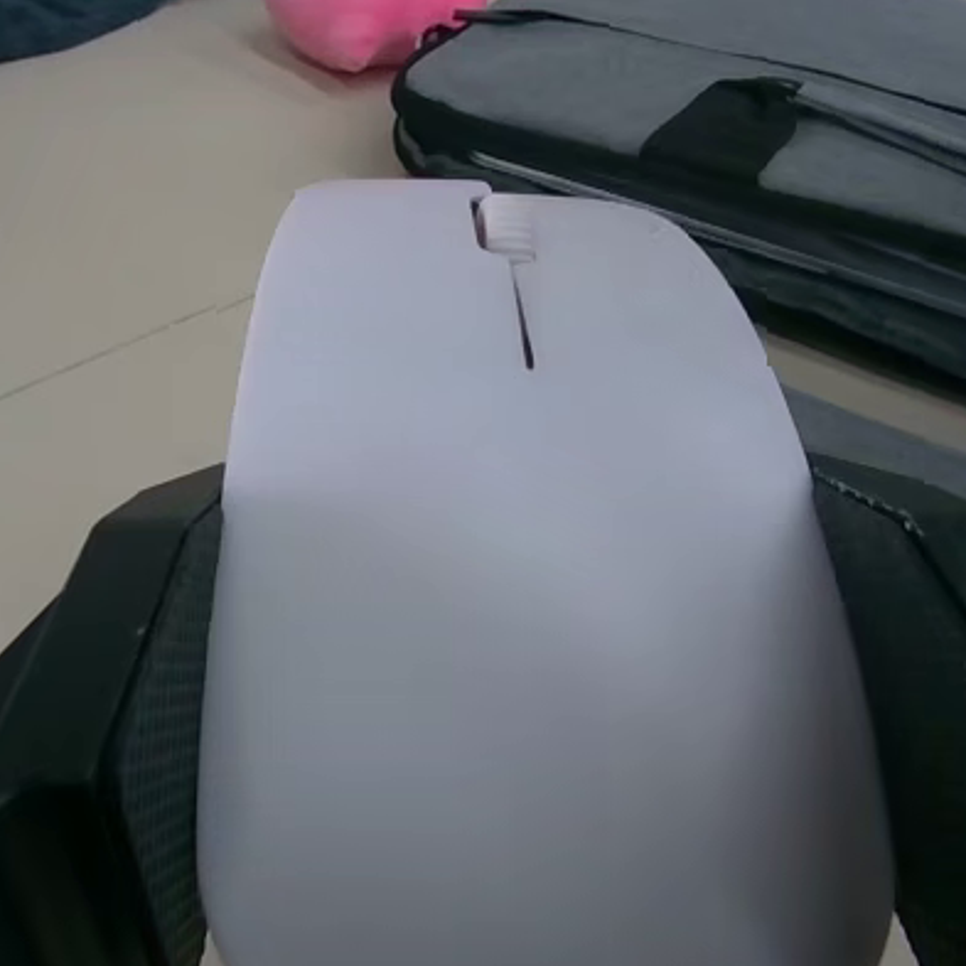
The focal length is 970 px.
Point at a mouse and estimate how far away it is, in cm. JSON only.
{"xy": [537, 731], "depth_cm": 6.9}
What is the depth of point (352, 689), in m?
0.070
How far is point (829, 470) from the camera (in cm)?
8.6
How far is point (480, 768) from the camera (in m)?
0.068
